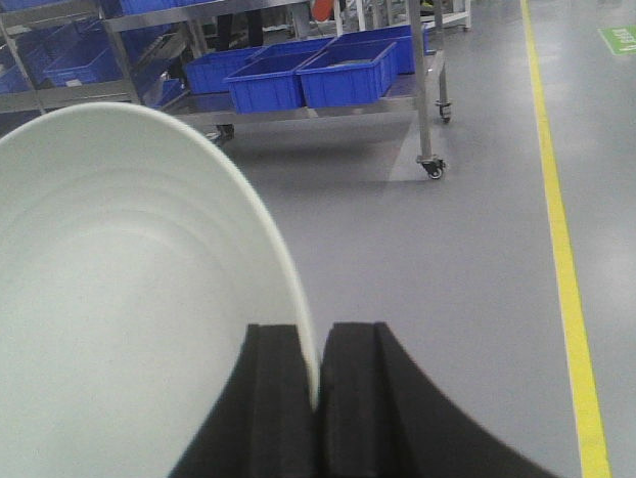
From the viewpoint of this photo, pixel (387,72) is 2.20 m away.
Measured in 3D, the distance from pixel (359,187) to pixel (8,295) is 2.18 m.
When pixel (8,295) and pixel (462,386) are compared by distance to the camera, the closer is pixel (8,295).
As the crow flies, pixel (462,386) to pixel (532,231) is 0.73 m.
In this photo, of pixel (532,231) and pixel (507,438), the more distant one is pixel (532,231).
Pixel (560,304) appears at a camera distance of 1.49 m.
